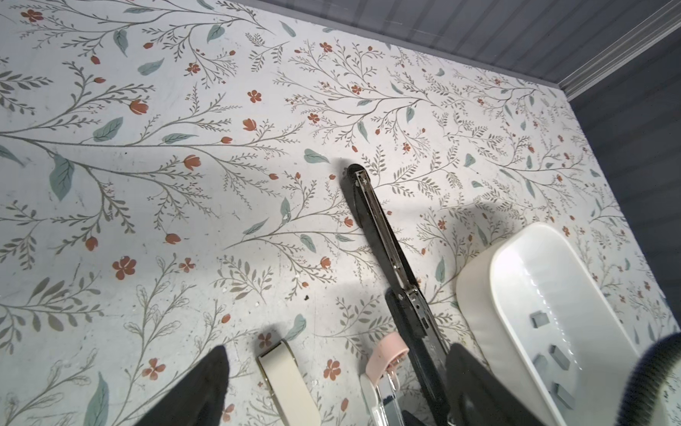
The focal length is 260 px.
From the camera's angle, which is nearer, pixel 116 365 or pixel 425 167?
pixel 116 365

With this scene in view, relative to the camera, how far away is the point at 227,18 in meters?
0.332

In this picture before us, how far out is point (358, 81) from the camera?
1.254 ft

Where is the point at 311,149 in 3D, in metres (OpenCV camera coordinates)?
(-0.036, -0.072, 0.313)

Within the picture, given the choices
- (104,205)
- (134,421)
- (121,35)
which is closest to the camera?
(134,421)

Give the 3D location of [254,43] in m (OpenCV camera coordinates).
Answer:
(-0.113, -0.208, 0.335)

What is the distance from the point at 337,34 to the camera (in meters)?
0.399

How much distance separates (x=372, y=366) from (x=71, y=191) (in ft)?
0.961

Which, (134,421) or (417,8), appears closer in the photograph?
(134,421)

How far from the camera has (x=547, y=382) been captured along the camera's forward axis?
32.1cm

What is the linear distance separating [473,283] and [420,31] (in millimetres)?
434

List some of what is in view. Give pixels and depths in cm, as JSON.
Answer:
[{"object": "white tray", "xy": [482, 284], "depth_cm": 27.3}]

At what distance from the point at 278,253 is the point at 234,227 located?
1.94 inches

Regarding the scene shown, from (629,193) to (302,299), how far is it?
75.7 centimetres

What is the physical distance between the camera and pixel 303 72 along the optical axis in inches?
13.74

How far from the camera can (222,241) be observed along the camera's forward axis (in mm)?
244

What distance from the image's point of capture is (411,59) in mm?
447

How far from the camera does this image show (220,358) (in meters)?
0.087
